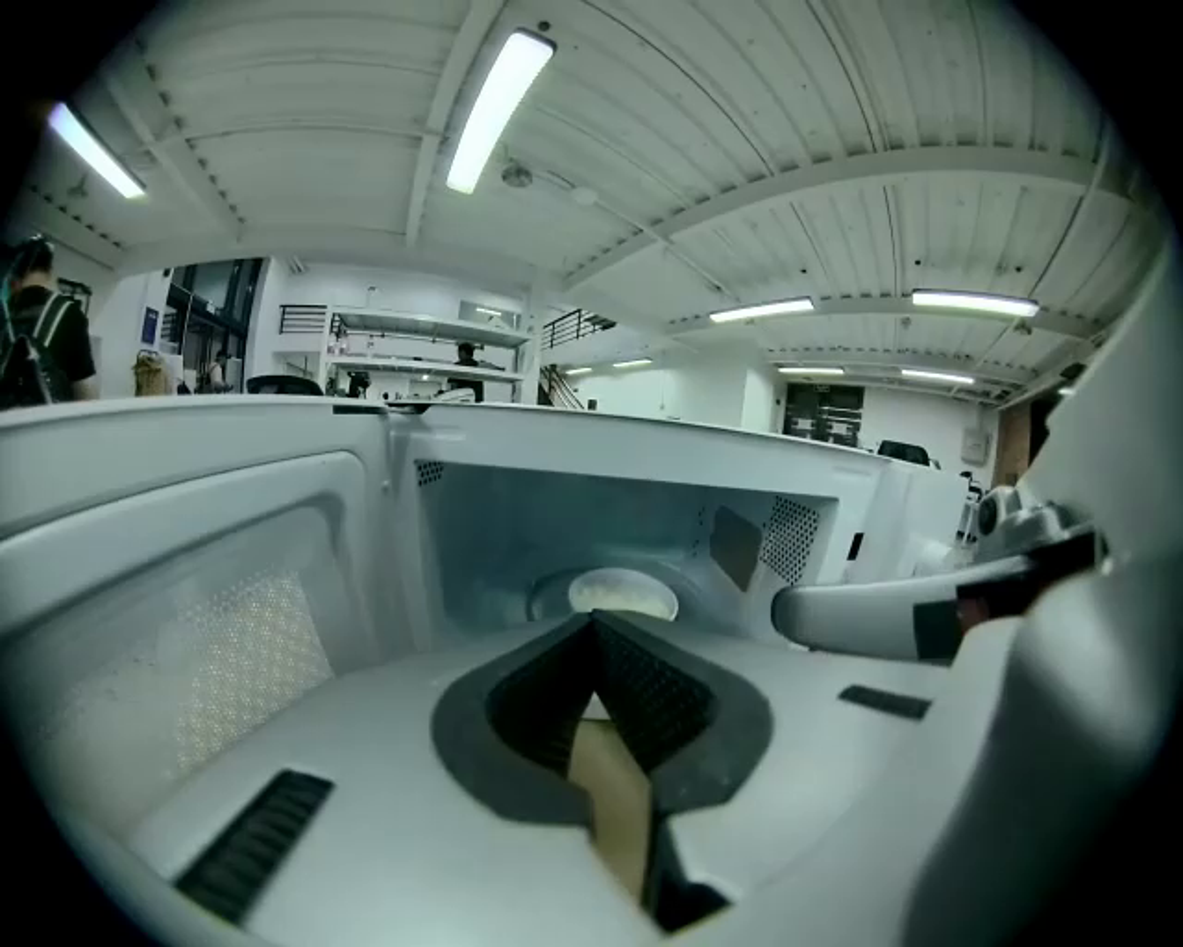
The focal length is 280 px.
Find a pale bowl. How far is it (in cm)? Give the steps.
Location: (625, 594)
Opposite edges: (570, 587), (675, 597)
Apparent size = √((675 - 570)² + (597 - 587)²) = 105 px
Actual size ≈ 10.2 cm
Depth = focal length · actual size / apparent size = 280 · 10.2 / 105 = 27.2 cm
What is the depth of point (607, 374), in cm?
635.9
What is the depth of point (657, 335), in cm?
446.3
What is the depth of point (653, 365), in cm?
571.7
